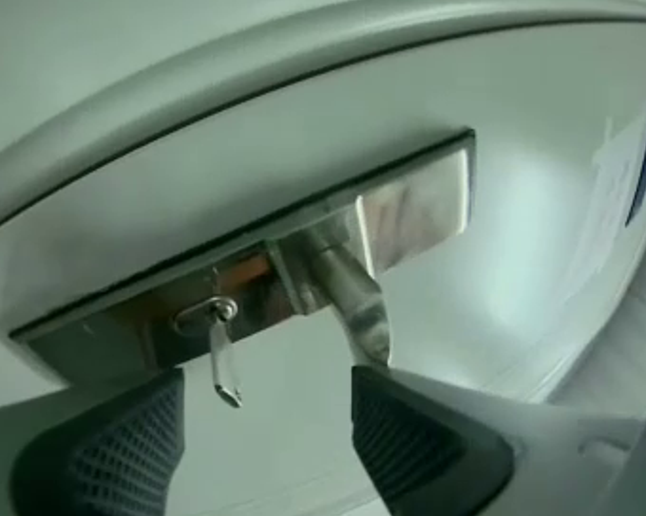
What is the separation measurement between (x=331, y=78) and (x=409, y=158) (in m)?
0.065

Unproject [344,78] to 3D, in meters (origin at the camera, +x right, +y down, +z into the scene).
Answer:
(0.013, -0.084, 0.121)

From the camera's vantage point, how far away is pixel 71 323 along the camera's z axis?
0.118m

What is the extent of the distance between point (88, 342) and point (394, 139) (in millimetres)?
207

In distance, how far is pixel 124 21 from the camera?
6.9cm

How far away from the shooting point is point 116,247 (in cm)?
11.7

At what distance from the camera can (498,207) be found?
224mm

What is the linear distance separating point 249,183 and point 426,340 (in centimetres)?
24.0

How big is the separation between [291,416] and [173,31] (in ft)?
1.013

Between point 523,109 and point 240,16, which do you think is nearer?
point 240,16

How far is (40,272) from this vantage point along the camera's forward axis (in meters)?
0.104

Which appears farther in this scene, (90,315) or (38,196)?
(90,315)

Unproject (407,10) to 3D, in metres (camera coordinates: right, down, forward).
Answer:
(0.048, -0.124, 0.116)

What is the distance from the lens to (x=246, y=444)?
0.891 ft

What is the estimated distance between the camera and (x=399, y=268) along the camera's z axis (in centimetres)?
20.8

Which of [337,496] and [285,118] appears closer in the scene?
[285,118]

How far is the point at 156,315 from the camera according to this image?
13.7cm

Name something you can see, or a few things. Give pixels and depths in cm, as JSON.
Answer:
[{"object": "brushed-steel lock plate", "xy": [418, 198], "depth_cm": 16.9}, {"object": "round steel door handle", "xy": [344, 291], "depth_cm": 13.9}]
